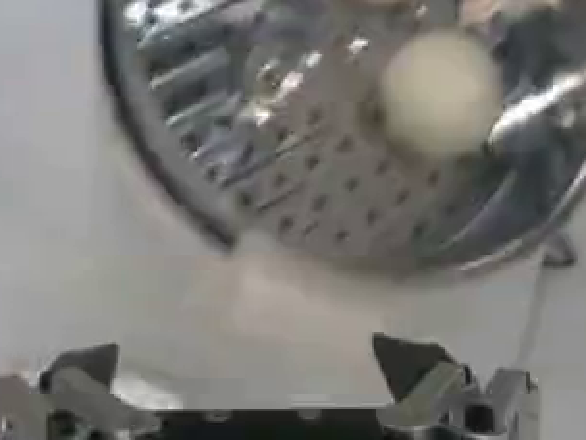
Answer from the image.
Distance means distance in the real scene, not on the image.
Straight-line distance, the spot at <367, 388> to the spot at <143, 238>: 0.220 metres.
As the crow flies, the spot at <309, 309> to the spot at <157, 249> is 0.204 metres.
In this image, the depth of the spot at <143, 238> is roughly 0.477 metres.
Looking at the spot at <401, 365> and the spot at <367, 388>, the camera sits closer to the spot at <401, 365>.
In this photo, of the spot at <157, 249> and the spot at <309, 309>, the one closer to the camera is the spot at <309, 309>.
The distance separating the spot at <502, 220> and the spot at <401, 365> is roughly 0.201 metres.
Checking the spot at <459, 29> against the spot at <502, 220>, the farther from the camera turns out to be the spot at <459, 29>.
